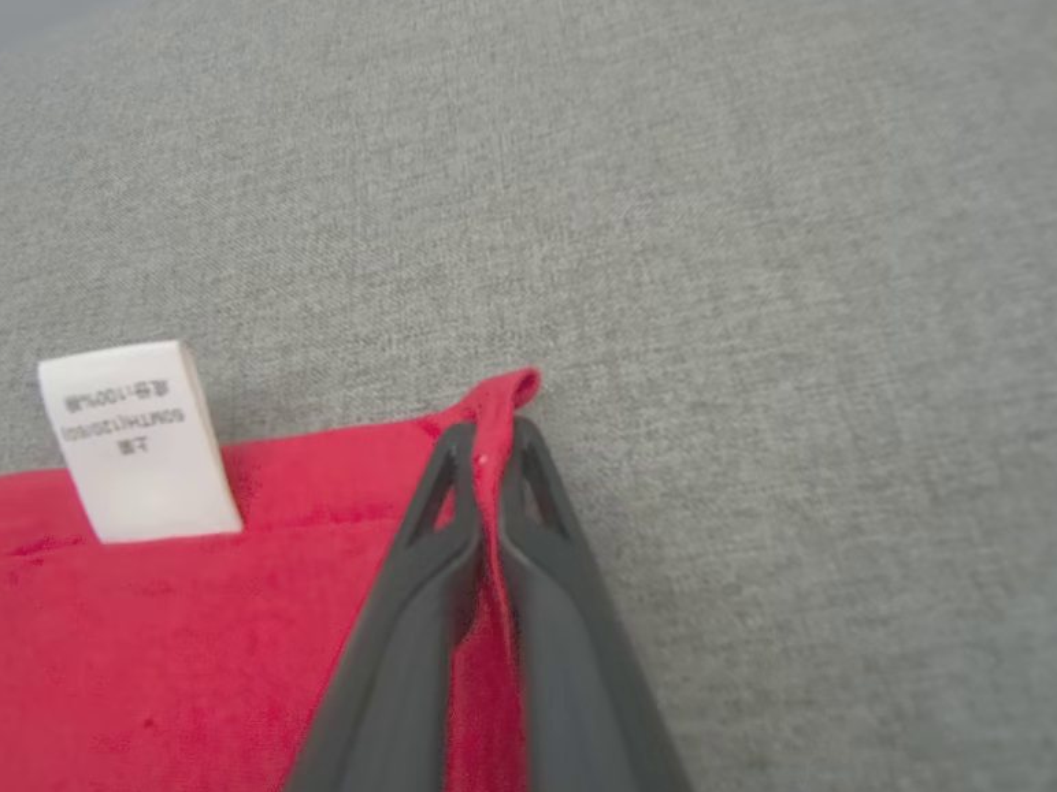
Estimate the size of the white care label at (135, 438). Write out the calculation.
Actual size ≈ 3.2 cm
Endpoints: (108, 348), (164, 536)
Apparent size = √((164 − 108)² + (536 − 348)²) = 196 px
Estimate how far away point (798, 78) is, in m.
0.120
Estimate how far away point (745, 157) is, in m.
0.115
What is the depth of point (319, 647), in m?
0.097
